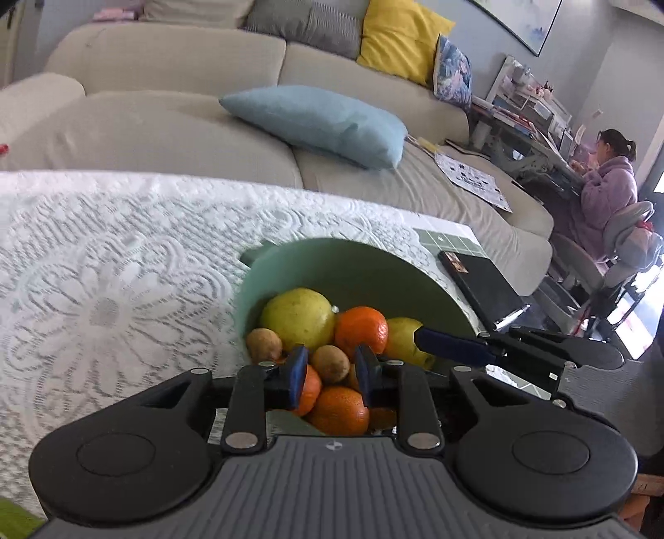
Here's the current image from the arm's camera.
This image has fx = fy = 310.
On the screen, which way vertically is the kiwi from the green bowl at [357, 270]? Up or down?
down

Is the kiwi more than 1 centimetre wide? Reply YES or NO.
YES

